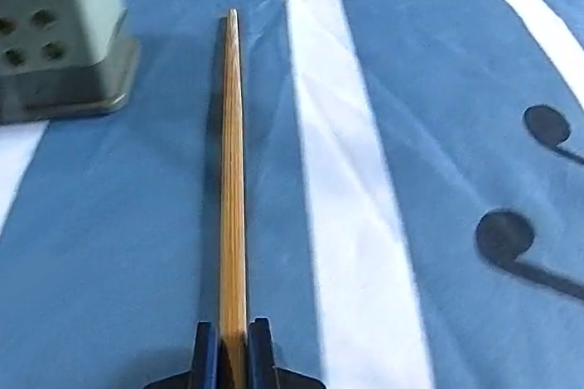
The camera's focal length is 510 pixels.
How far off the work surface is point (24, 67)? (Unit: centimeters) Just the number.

2.6

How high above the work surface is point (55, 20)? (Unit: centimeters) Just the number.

4.4

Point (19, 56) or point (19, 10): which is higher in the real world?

point (19, 10)

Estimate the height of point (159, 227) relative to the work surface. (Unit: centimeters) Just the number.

0.0

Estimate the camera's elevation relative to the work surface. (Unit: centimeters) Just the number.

12.4

